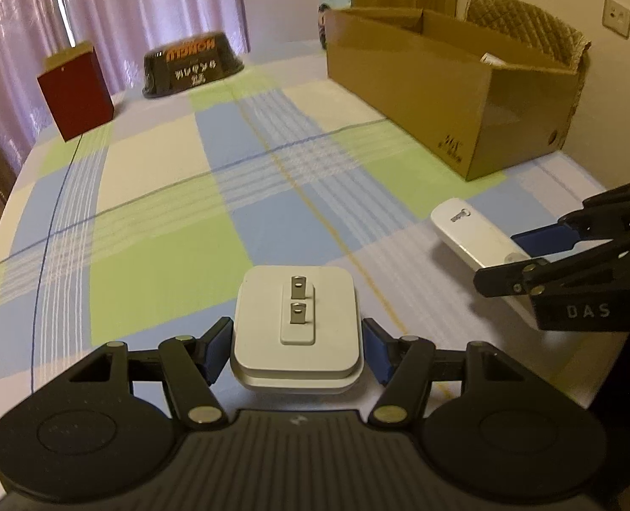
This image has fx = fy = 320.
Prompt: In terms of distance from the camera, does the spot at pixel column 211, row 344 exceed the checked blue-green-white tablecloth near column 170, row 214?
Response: nope

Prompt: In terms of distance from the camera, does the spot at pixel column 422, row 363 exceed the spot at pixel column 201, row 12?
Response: nope

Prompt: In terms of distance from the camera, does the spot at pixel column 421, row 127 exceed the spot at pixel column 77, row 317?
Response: yep

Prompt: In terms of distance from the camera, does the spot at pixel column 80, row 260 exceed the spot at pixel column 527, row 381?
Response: yep

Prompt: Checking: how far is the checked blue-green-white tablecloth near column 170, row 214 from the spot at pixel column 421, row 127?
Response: Estimated: 28.8 cm.

